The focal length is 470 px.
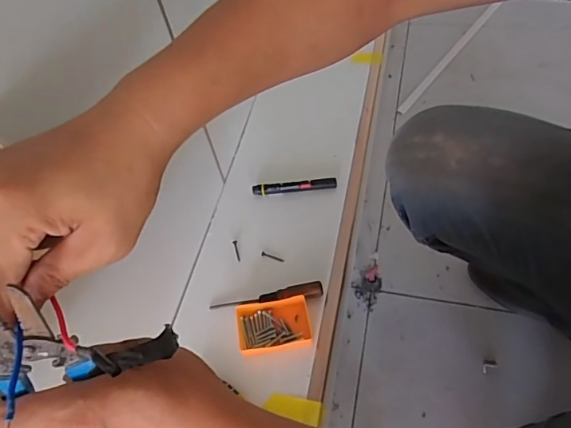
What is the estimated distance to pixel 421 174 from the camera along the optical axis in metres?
0.520

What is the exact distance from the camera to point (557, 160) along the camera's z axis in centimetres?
47.3

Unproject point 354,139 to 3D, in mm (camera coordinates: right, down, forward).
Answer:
(116, -125, 785)

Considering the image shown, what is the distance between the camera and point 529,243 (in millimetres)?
501

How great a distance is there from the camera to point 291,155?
2.528 feet

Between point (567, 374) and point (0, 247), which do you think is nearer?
point (0, 247)

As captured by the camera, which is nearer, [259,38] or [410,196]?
[259,38]

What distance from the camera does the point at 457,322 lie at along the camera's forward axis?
0.783 meters

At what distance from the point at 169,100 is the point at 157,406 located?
0.181 m

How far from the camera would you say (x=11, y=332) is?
0.825 feet

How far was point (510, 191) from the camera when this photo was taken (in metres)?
0.489

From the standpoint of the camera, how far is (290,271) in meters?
0.667

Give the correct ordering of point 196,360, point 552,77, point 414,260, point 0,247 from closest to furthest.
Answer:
point 0,247
point 196,360
point 414,260
point 552,77

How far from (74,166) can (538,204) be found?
0.439 meters

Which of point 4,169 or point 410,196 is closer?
point 4,169

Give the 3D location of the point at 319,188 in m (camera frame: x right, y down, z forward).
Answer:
(0.053, -0.039, 0.721)

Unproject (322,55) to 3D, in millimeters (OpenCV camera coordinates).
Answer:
(27, -115, 338)

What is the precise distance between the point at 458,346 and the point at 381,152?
0.431 metres

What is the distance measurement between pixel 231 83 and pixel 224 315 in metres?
0.409

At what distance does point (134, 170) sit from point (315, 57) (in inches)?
6.25

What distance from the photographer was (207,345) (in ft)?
1.992

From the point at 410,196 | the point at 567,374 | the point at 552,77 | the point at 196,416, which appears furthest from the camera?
the point at 552,77

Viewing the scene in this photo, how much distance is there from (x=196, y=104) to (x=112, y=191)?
73 millimetres
